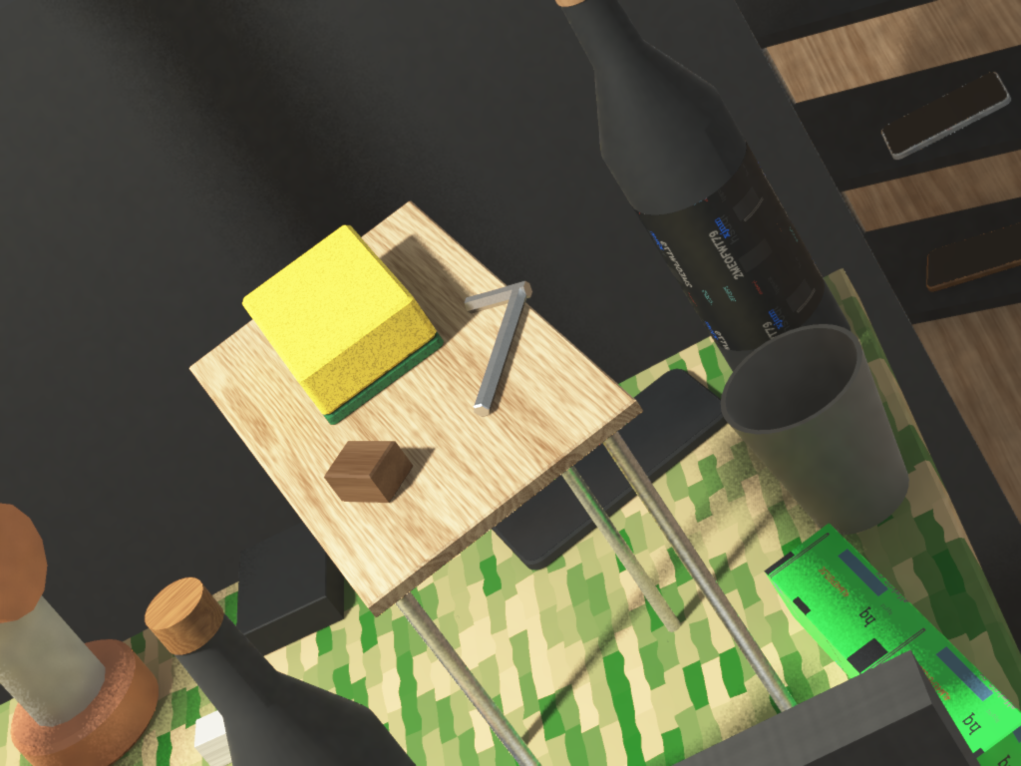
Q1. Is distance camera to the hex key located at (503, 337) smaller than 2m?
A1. Yes

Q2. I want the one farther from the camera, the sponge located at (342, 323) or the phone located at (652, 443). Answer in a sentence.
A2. The phone lies farther out.

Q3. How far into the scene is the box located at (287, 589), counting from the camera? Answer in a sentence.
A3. The camera is 1.54m from the box located at (287, 589).

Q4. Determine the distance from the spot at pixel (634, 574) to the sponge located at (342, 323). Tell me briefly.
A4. 0.30m or so.

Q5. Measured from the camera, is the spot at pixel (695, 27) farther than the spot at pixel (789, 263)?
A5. Yes

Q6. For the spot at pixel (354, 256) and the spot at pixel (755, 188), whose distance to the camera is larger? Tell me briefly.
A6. The spot at pixel (755, 188).

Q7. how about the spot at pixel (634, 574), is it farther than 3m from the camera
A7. No

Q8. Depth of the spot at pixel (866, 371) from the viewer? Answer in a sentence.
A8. It's about 1.31m away.

